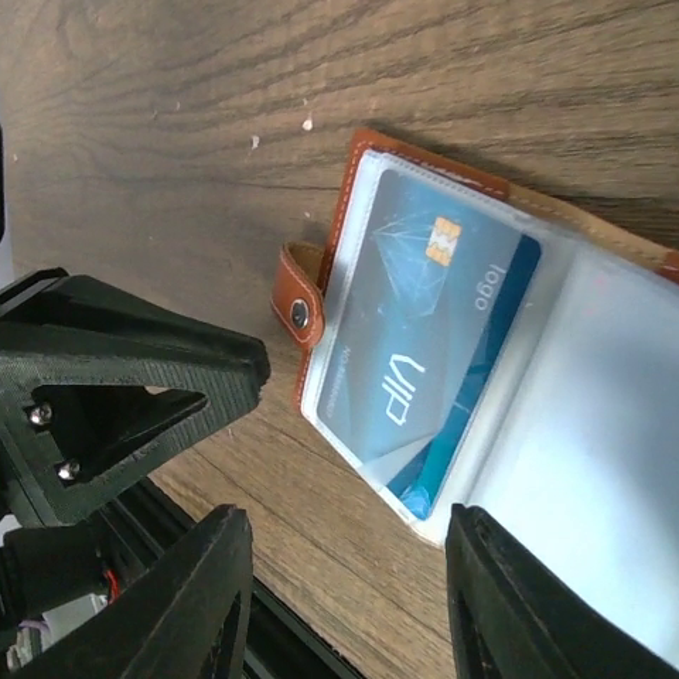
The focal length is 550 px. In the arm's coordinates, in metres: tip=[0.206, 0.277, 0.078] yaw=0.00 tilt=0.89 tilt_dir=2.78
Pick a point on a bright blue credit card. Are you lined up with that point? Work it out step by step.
Bright blue credit card: at (443, 275)
Spot straight below the gripper: (515, 465)
Error right in the picture ≈ -0.024 m
Error up in the picture ≈ 0.043 m
Picture right, in the arm's axes = (cos(yaw), sin(yaw)) = (cos(0.00), sin(0.00)) = (1.000, 0.000)
Picture up, in the arm's axes = (-sin(yaw), cos(yaw)) = (0.000, 1.000)
Move = error right · picture right + error up · picture up = -0.024 · (1.000, 0.000) + 0.043 · (0.000, 1.000) = (-0.024, 0.043) m
Goal = tip + move = (0.206, 0.277) + (-0.024, 0.043) = (0.182, 0.320) m
Length of the move = √((-0.024)² + 0.043²) = 0.049 m
Lined up (within 0.02 m)? 0.049 ≥ 0.02, so no
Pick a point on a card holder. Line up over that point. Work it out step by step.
Card holder: at (631, 444)
Spot straight below the gripper: (515, 465)
Error right in the picture ≈ 0.027 m
Error up in the picture ≈ 0.014 m
Picture right, in the arm's axes = (cos(yaw), sin(yaw)) = (cos(0.00), sin(0.00)) = (1.000, 0.000)
Picture up, in the arm's axes = (-sin(yaw), cos(yaw)) = (0.000, 1.000)
Move = error right · picture right + error up · picture up = 0.027 · (1.000, 0.000) + 0.014 · (0.000, 1.000) = (0.027, 0.014) m
Goal = tip + move = (0.206, 0.277) + (0.027, 0.014) = (0.233, 0.291) m
Length of the move = √(0.027² + 0.014²) = 0.030 m
Lined up before moving (within 0.02 m)? 0.030 ≥ 0.02, so no
